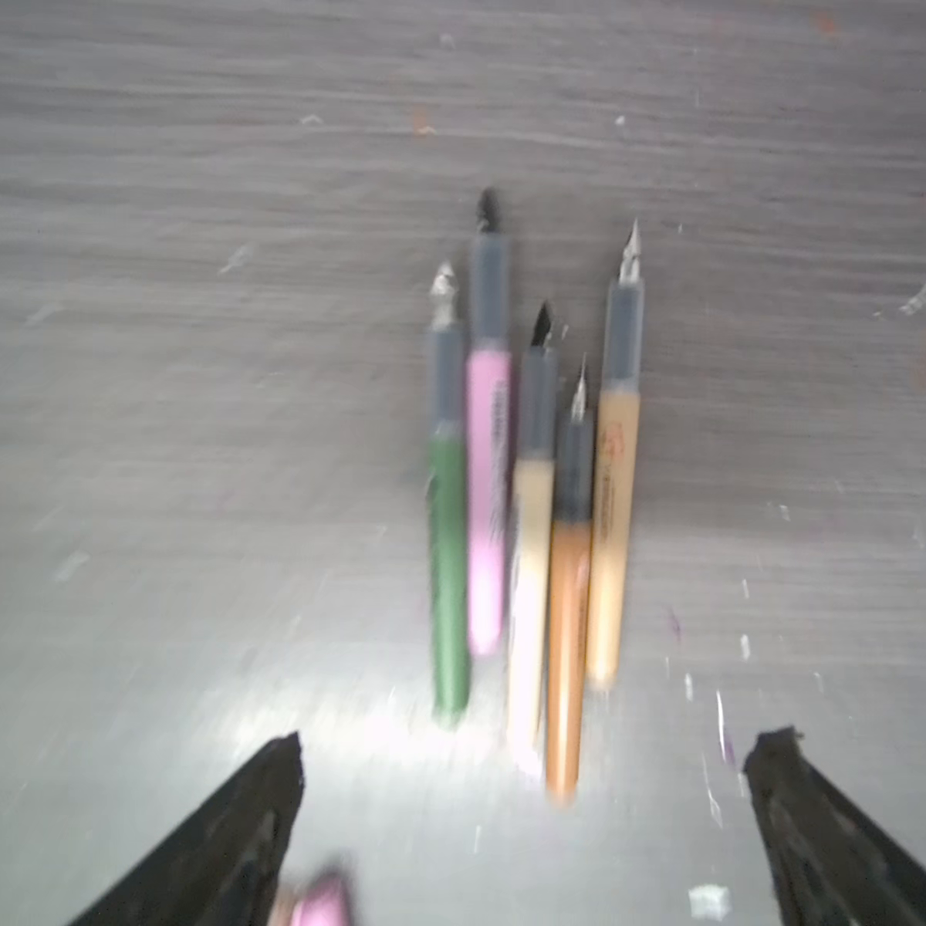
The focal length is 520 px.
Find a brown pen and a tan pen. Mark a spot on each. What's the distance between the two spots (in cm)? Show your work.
Brown pen: at (574, 441), depth ≈ 14.9 cm
Tan pen: at (626, 294), depth ≈ 14.9 cm
Offset in the image plane ≈ 4.2 cm
Depth offset = 14.9 - 14.9 = 0.0 cm
Distance = √(offset in the image plane² + depth offset²) = √(4.2² + 0.0²) = 4.2 cm
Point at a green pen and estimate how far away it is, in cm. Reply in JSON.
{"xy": [446, 336], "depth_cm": 14.7}
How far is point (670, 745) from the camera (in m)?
0.17
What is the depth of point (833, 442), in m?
0.16
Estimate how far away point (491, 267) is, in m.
0.15
